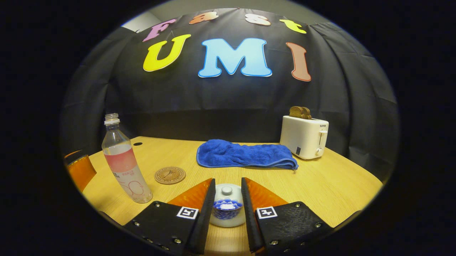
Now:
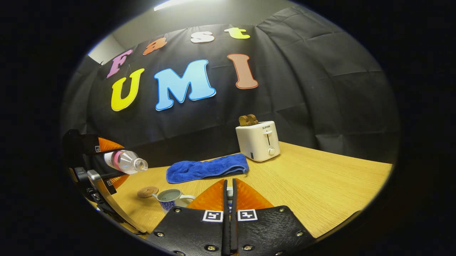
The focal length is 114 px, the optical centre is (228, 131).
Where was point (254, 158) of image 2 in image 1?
[299, 153]
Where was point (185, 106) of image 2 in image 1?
[233, 79]
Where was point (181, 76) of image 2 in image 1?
[234, 49]
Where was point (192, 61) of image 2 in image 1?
[249, 38]
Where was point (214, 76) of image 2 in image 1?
[271, 58]
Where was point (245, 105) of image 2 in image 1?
[294, 96]
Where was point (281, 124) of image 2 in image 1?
hidden
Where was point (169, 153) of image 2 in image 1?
[200, 127]
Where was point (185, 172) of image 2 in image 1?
[221, 154]
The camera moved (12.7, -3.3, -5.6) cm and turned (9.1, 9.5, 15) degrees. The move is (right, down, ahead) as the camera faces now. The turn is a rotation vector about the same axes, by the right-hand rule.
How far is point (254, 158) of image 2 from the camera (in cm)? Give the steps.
Same point in image 1: (299, 153)
Lens distortion: too large to triangulate
Estimated depth ≈ 44.7 cm
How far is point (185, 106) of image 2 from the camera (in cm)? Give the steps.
Same point in image 1: (233, 79)
Lens distortion: too large to triangulate
Estimated depth ≈ 62.9 cm
